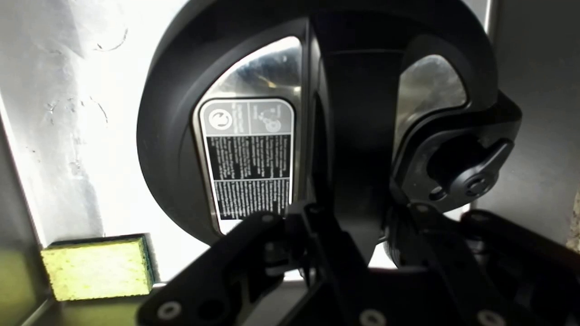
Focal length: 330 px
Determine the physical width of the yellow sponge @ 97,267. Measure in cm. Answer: Maybe 7.6 cm.
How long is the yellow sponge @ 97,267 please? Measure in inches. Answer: Best guess, 4.8 in.
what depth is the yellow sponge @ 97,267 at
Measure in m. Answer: Close to 0.402 m.
